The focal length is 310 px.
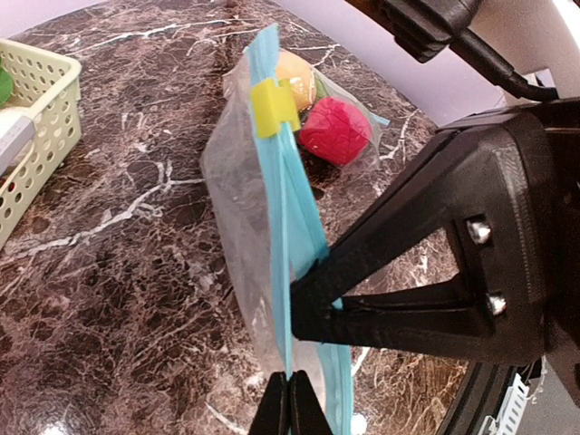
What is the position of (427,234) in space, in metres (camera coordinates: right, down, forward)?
(0.034, 0.004, 0.067)

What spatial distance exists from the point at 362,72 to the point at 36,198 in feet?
1.512

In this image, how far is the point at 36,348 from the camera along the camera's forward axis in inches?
6.17

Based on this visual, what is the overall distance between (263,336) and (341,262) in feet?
0.513

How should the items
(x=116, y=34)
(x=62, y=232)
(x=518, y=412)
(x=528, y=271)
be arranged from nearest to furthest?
(x=528, y=271) → (x=62, y=232) → (x=518, y=412) → (x=116, y=34)

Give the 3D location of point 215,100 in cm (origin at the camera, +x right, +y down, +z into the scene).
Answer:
(-7.2, -12.8, 31.5)

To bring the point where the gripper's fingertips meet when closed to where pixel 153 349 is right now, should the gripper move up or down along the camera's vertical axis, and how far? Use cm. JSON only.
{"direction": "down", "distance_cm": 3.6}

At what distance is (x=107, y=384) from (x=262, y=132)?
0.194 meters

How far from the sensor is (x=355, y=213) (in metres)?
0.299

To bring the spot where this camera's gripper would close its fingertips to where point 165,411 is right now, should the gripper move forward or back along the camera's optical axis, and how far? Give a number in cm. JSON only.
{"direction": "forward", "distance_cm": 7.8}

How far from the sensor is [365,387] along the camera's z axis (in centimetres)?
22.0

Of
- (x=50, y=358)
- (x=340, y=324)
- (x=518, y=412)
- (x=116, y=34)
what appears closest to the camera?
(x=340, y=324)

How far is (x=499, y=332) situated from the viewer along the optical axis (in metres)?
0.064

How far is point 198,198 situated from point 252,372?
0.145 meters

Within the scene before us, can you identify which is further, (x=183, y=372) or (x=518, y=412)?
(x=518, y=412)

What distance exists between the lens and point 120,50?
1.024 ft

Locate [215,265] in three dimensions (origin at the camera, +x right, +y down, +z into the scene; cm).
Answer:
(-5.1, 3.6, 23.2)

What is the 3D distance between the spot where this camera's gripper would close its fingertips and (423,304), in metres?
0.050

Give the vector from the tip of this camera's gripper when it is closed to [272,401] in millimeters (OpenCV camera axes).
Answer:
(-5, -6, -20)

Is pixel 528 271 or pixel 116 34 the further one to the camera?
pixel 116 34

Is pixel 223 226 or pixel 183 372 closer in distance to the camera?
pixel 183 372

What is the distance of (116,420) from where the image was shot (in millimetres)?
156

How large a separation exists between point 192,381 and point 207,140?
0.691ft

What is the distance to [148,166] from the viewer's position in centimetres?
25.2

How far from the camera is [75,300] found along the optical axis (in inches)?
7.23

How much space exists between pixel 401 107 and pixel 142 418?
1.598 ft

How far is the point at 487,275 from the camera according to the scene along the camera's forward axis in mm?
63
